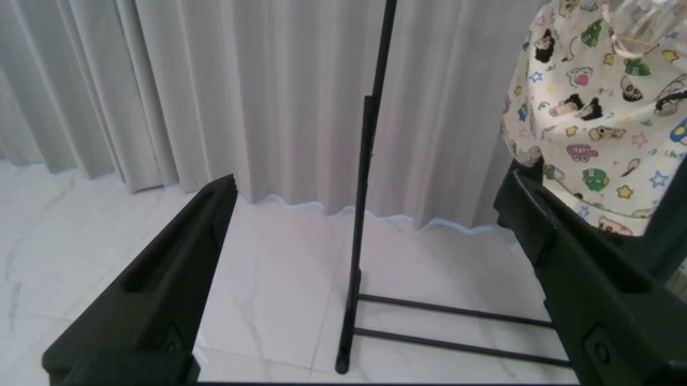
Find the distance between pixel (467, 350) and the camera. Relative to the camera, pixel (467, 350) sits at a depth of 1.11 meters.
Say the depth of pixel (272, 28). Pixel (272, 28) appears at a camera distance of 1.27 meters.
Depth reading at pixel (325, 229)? Pixel (325, 229) appears at a camera distance of 1.57 meters.
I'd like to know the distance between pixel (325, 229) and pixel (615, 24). The straight-line distance between pixel (325, 229) and pixel (615, 24) is 1.20 meters.
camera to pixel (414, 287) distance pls The range from the camera to pixel (414, 287) is 1.32 meters.
